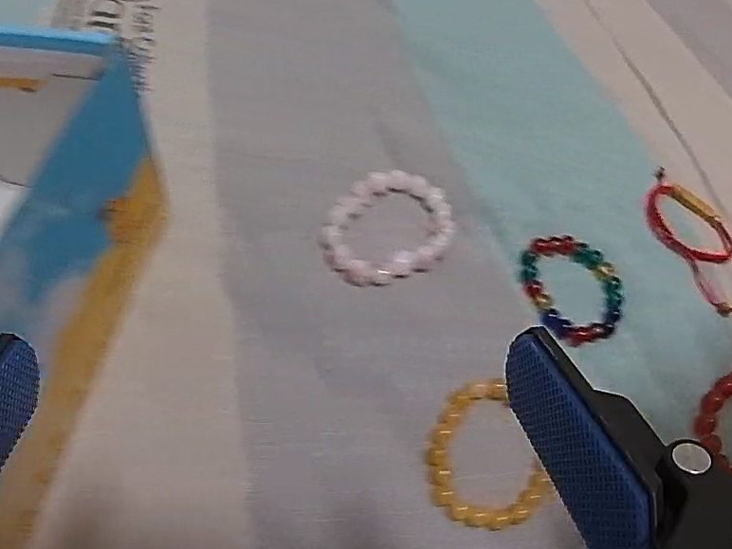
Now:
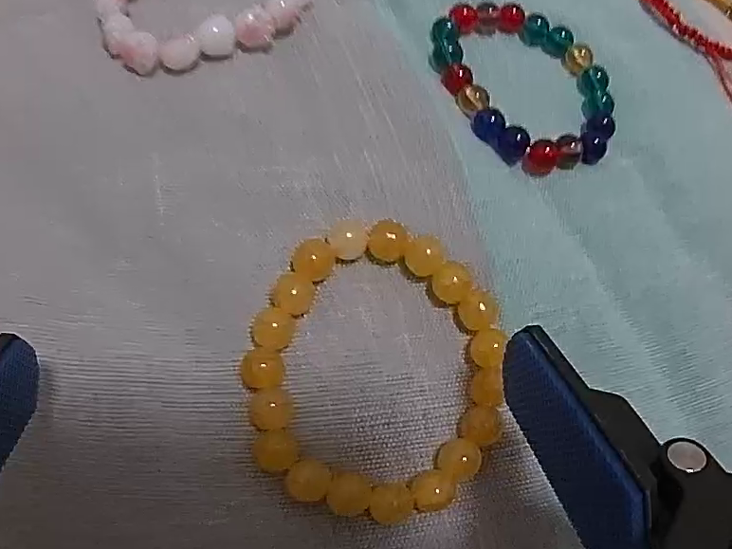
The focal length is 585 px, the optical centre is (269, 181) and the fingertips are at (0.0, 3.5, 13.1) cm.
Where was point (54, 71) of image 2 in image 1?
[300, 278]
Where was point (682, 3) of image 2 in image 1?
[676, 221]
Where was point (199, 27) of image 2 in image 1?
[392, 257]
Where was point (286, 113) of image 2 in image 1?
[443, 313]
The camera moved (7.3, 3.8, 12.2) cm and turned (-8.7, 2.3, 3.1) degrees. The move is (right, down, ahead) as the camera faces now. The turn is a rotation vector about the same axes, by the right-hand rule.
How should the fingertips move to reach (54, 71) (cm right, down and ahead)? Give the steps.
In image 1: (300, 278)
Lens distortion: noticeable, but triangulation still works here
Corrected for the turn = (300, 278) rotated by (8.7, -2.3, -3.1) degrees = (279, 187)
Parallax in x = 279 - 54 = 225 px
Pixels from centre = 279 - 269 = 10 px
Depth = (focal length × move right - pixels from centre × move ahead) / parallax = (585 × 7.3 - 10 × 12.2) / 225 = (4270.5 - 122) / 225 = 4148.5 / 225 = 18.4 cm
Right of the camera ≈ -7.2 cm
Down from the camera ≈ -3.7 cm
Offset = (right, down, depth) - fingertips = (-7.2, -3.7, 18.4) - (0.0, 3.5, 13.1) = (-7.2, -7.2, 5.3) cm
Between the fingers? no
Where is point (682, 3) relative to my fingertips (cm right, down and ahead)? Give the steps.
In image 1: (676, 221)
Lens distortion: too large to triangulate
Depth by eye ≈ 19.4 cm
Right of the camera ≈ 17.5 cm
Down from the camera ≈ -7.6 cm
Offset = (right, down, depth) - fingertips = (17.5, -7.6, 19.4) - (0.0, 3.5, 13.1) = (17.5, -11.1, 6.3) cm
Between the fingers? no
